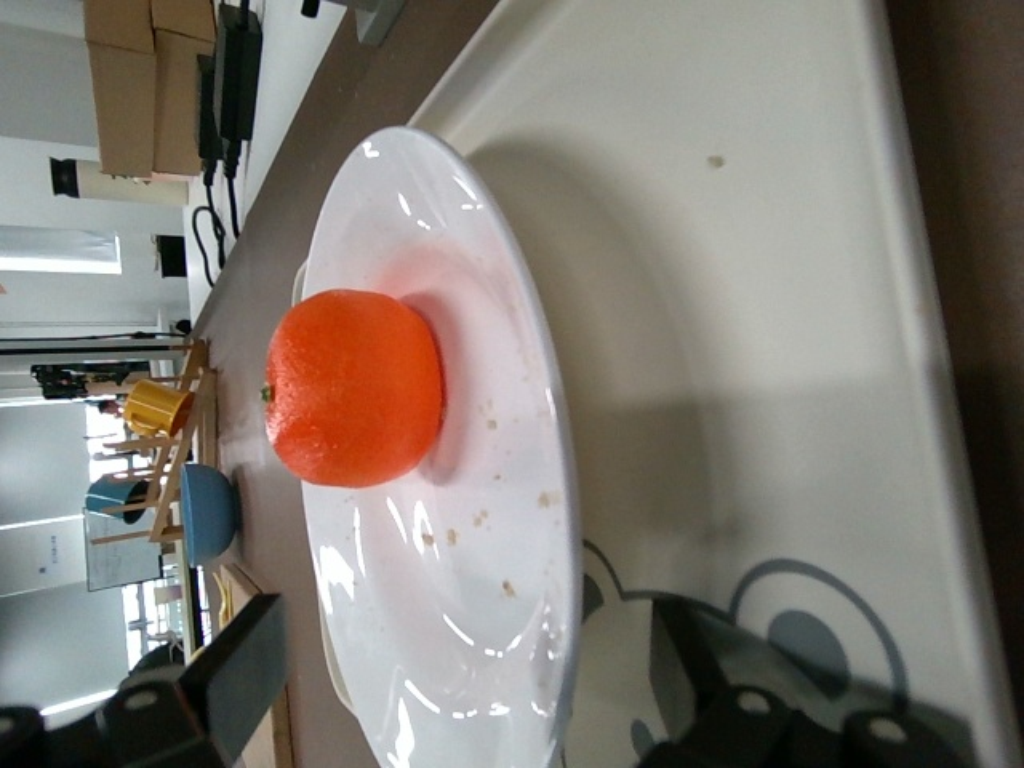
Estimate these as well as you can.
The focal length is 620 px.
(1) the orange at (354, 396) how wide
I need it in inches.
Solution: Around 2.3 inches, I'd say.
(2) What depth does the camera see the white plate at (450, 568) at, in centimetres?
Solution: Roughly 22.4 centimetres from the viewpoint.
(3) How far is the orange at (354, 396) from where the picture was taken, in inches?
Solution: Around 7.7 inches.
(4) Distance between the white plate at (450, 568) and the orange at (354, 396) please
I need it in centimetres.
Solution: Close to 7.4 centimetres.
